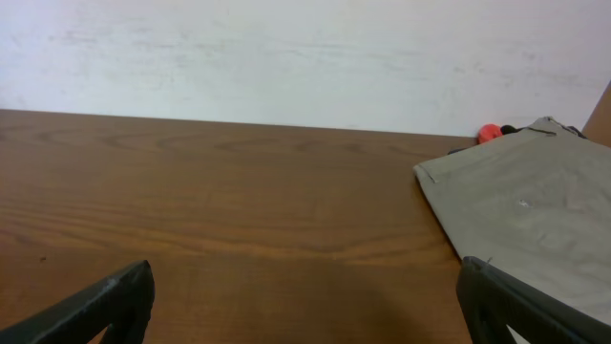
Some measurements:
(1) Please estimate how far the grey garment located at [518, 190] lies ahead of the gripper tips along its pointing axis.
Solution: 27.3 cm or so.
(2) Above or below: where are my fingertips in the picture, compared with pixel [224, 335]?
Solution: In the picture, the fingertips are above pixel [224, 335].
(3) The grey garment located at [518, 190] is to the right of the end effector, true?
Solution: yes
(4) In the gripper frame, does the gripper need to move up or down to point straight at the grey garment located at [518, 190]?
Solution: It's down in the gripper's frame.
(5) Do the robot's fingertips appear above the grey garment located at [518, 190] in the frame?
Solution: No.
